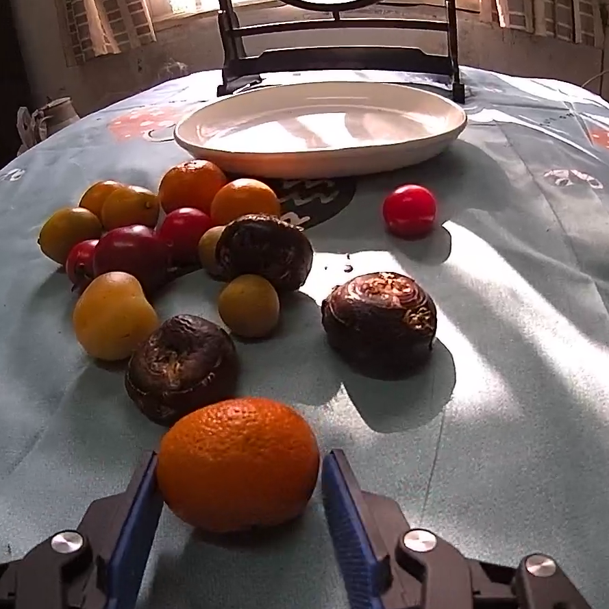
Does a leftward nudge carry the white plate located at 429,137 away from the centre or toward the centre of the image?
toward the centre

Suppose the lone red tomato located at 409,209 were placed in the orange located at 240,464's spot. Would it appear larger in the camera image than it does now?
yes

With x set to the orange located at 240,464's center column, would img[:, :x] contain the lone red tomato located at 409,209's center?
no

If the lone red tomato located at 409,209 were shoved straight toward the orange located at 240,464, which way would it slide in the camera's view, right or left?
left

